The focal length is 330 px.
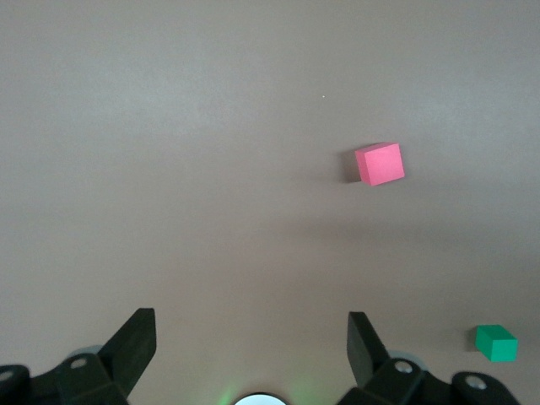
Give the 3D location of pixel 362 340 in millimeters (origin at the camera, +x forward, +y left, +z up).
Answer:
(126, -35, -52)

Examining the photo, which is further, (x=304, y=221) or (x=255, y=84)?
(x=304, y=221)

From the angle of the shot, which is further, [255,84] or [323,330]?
[323,330]

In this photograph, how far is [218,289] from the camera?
26.20 inches

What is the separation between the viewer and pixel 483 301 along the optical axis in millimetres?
675

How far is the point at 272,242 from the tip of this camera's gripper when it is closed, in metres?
0.480

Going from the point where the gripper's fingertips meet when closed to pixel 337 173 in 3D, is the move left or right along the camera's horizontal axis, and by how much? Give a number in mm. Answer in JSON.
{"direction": "right", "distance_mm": 133}

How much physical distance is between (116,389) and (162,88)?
0.579 m

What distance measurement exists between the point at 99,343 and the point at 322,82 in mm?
698

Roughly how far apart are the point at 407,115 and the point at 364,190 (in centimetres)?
15.6

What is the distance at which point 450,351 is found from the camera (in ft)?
2.295

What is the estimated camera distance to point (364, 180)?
59.0cm

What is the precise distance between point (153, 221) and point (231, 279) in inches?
7.58

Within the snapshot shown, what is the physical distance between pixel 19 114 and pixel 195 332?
53.3 cm

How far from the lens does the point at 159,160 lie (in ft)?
1.995

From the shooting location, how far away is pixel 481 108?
1.939 ft

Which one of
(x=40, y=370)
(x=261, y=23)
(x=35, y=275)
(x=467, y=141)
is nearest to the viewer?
(x=261, y=23)

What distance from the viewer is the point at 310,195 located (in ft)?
2.047

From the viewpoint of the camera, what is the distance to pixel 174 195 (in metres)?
0.622

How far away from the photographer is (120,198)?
0.623 meters

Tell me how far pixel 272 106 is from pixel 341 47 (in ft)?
0.514

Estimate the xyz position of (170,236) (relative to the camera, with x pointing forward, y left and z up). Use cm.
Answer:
(64.0, 20.1, -6.0)

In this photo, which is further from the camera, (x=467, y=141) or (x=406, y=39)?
(x=467, y=141)

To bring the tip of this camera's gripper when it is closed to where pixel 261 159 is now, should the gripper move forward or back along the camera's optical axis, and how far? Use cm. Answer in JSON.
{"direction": "forward", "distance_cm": 44.5}

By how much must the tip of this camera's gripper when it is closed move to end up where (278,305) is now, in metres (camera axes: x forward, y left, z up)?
(0.509, -0.023, -0.141)

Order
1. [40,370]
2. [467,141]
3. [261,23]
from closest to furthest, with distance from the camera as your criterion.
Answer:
[261,23]
[467,141]
[40,370]

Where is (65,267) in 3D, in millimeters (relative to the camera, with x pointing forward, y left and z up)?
(653, 417, -123)
